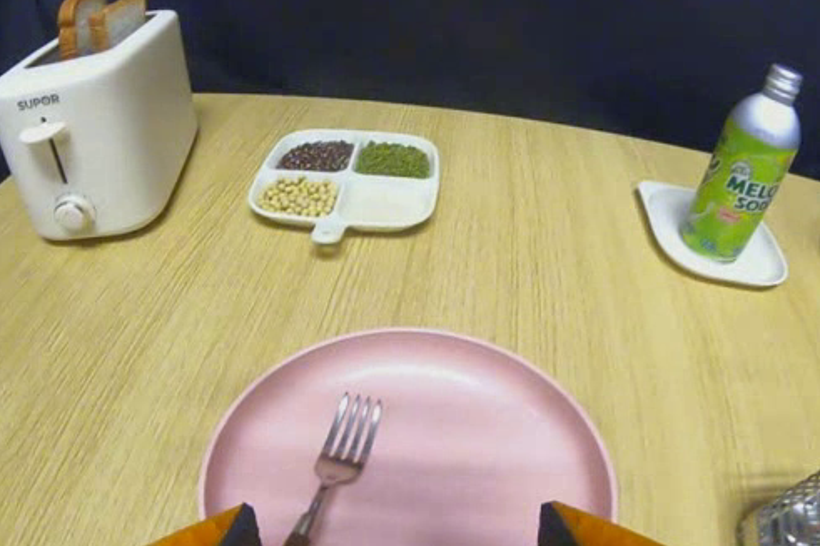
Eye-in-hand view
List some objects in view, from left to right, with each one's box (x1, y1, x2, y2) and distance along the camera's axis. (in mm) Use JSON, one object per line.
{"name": "white divided dish", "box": [247, 129, 441, 245], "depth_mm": 432}
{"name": "white divided dish", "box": [636, 180, 788, 287], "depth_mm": 465}
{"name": "green bottle", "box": [680, 65, 802, 262], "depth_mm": 325}

